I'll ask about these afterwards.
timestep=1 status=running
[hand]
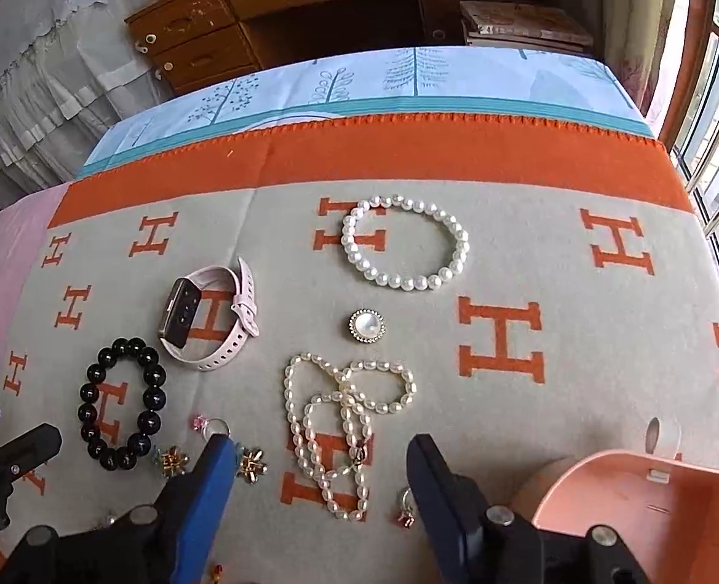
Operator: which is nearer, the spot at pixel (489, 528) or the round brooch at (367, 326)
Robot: The spot at pixel (489, 528).
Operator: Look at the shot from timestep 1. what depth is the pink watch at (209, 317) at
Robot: 229 millimeters.
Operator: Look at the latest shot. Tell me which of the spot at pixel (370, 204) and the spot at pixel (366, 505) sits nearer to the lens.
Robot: The spot at pixel (366, 505).
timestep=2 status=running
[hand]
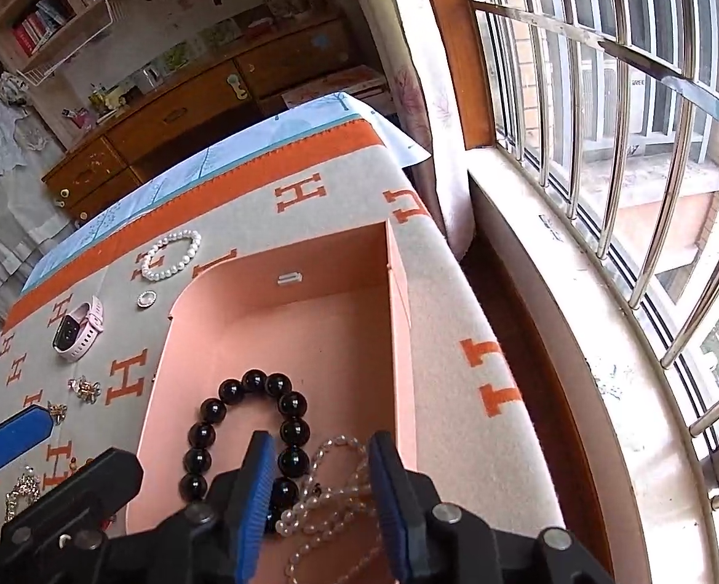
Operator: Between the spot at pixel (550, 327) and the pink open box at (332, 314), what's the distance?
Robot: 581 millimeters.
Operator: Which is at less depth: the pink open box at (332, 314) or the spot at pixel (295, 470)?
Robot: The spot at pixel (295, 470).
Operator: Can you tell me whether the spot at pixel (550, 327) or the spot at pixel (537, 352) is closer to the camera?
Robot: The spot at pixel (550, 327).
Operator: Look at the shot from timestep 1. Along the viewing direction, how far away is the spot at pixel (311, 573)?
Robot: 146 millimeters.
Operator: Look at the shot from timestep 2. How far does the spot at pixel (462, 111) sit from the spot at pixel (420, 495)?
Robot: 960 millimeters.
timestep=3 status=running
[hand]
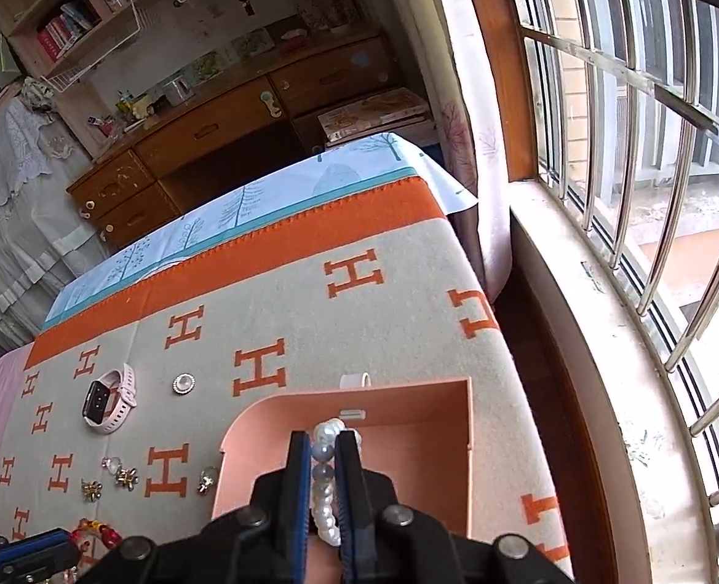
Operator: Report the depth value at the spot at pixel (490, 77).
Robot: 579 millimeters.
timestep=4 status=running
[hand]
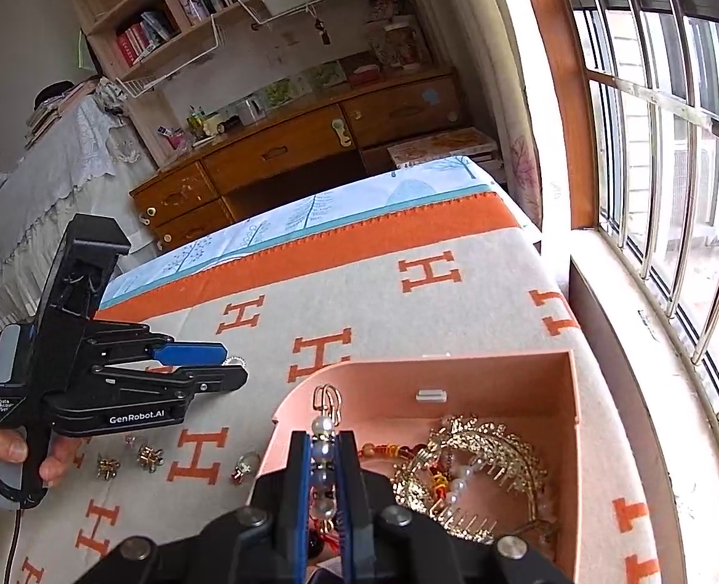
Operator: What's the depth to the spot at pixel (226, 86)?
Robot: 1425 millimeters.
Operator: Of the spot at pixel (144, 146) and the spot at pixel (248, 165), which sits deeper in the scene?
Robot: The spot at pixel (144, 146).
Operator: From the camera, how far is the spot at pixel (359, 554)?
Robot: 64 millimeters.
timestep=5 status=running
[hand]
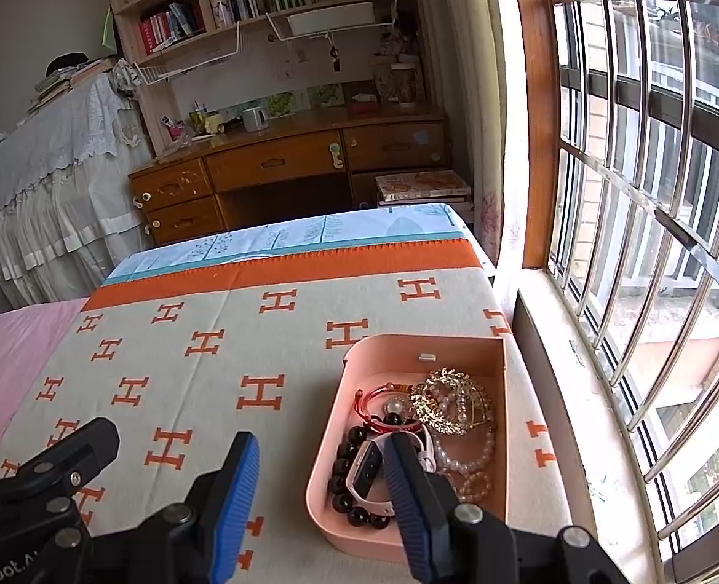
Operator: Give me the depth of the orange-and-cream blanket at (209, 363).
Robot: 392 millimeters.
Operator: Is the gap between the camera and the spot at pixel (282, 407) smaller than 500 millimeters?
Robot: Yes.
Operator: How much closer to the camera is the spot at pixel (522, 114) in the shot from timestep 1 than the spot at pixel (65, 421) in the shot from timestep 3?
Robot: 50 millimeters.
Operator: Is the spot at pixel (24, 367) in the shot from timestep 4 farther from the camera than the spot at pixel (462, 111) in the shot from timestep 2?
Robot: No.
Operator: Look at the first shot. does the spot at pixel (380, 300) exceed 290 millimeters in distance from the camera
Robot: No.
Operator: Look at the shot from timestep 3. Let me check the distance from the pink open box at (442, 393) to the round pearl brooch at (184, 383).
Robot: 223 millimeters.
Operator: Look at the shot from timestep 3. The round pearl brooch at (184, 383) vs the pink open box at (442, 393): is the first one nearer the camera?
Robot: No.
